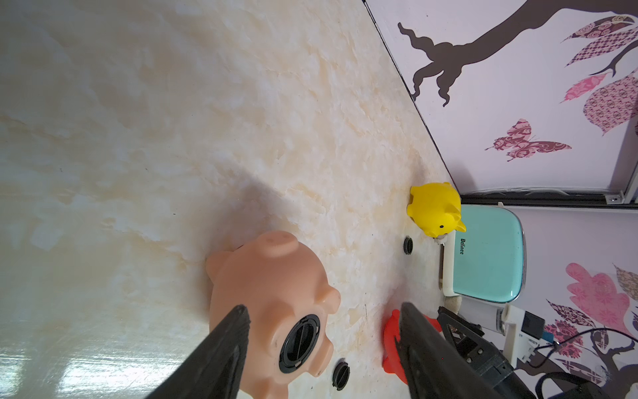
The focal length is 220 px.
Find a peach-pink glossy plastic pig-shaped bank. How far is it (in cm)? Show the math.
Location: (271, 277)
Opposite edges: (242, 245), (305, 371)
Size in the image = sqrt((305 - 242)**2 + (371 - 245)**2) = 141 px
Actual size ~ 11.3 cm
Distance = focal length * actual size / size in the image = 220 * 11.3 / 141 = 17.6 cm
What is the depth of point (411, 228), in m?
0.553
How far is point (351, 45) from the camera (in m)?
0.386
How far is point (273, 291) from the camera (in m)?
0.161
